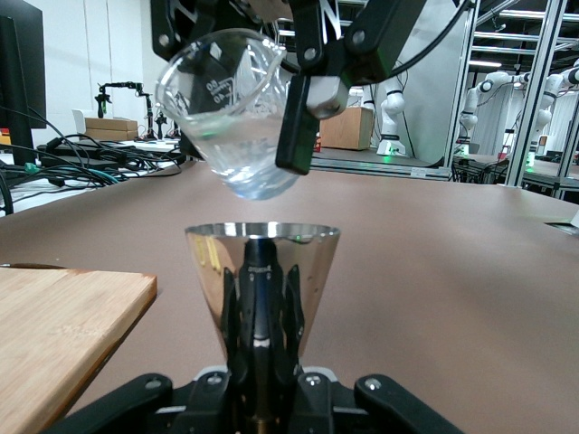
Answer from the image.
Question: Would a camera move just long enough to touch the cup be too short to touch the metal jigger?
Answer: no

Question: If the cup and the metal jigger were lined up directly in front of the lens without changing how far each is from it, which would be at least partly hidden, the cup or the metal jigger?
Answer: the cup

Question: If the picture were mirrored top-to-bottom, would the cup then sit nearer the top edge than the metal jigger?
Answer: no

